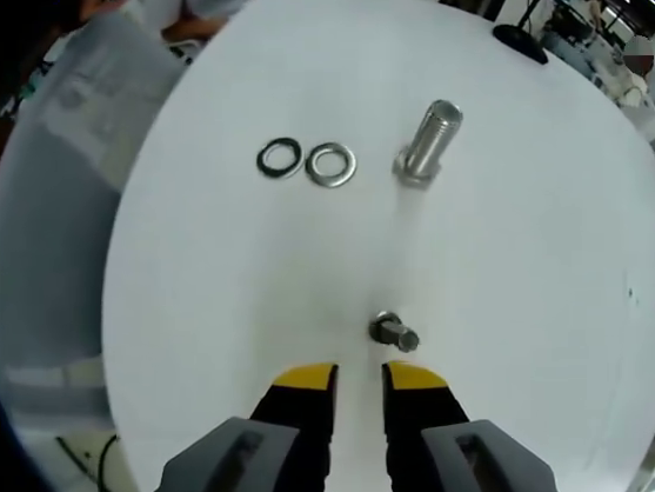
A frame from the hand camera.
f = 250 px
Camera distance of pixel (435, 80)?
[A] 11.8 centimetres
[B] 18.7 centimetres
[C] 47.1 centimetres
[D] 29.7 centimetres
[B] 18.7 centimetres
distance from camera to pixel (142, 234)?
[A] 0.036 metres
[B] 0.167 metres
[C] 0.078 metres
[B] 0.167 metres
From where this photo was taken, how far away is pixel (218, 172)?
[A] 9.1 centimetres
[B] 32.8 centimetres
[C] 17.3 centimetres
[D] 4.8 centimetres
[C] 17.3 centimetres
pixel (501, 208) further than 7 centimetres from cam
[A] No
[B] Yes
[B] Yes
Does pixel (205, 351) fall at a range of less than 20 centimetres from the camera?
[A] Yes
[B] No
[A] Yes
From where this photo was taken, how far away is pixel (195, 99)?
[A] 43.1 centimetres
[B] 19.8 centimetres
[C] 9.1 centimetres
[B] 19.8 centimetres
